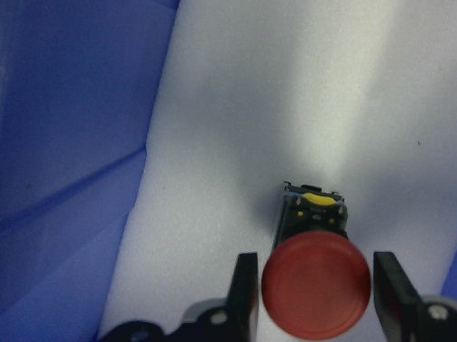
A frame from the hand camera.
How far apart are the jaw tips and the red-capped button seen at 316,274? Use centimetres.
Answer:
1.7
